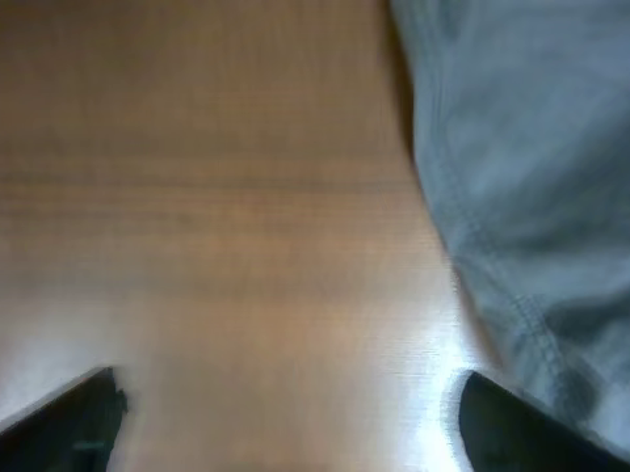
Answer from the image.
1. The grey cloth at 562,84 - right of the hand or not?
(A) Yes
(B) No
A
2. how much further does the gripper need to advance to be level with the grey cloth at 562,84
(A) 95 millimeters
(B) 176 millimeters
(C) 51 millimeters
B
